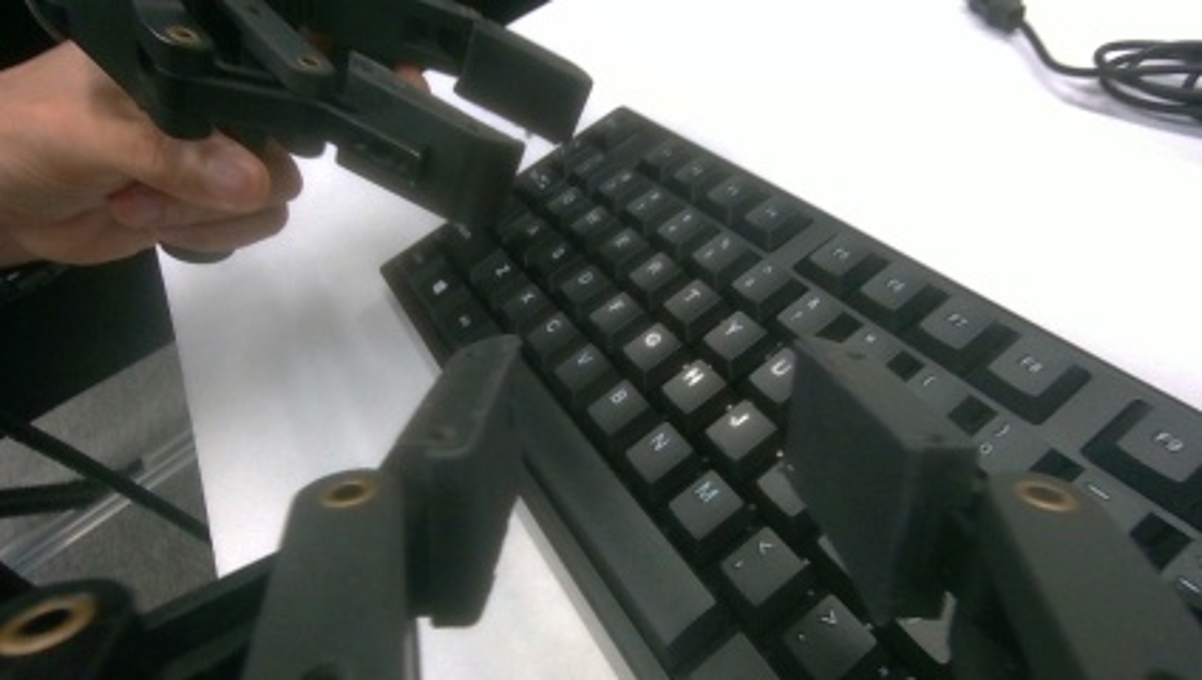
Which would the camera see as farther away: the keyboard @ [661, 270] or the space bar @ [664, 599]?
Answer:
The keyboard
